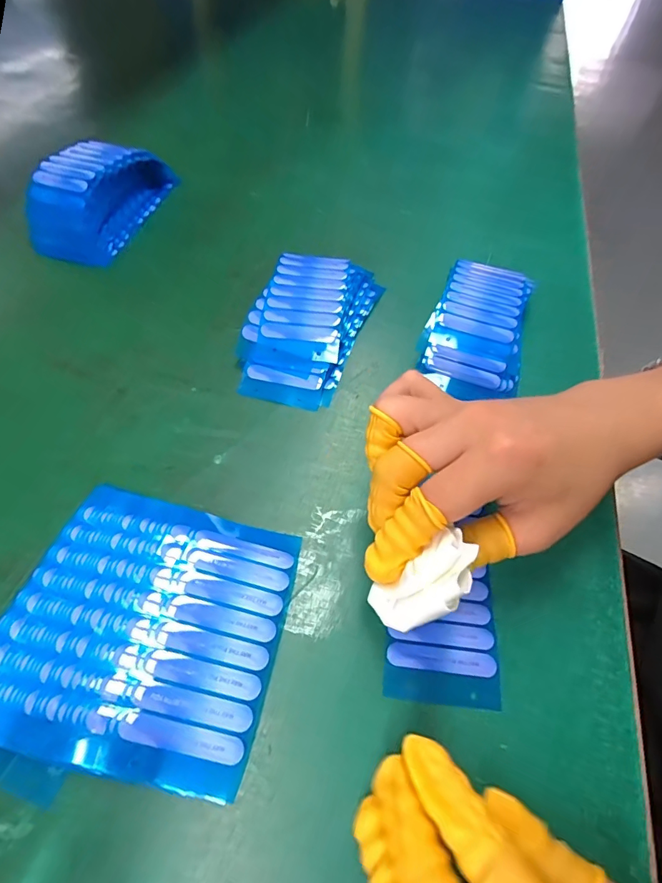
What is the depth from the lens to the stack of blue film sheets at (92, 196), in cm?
38.9
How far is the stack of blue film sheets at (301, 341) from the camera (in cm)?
31.8
